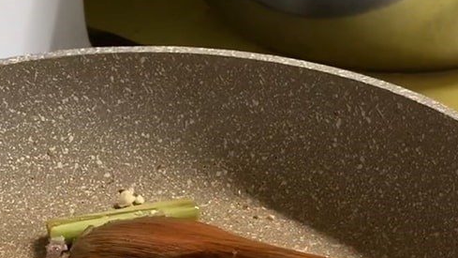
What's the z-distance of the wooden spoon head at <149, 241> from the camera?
47.8 cm
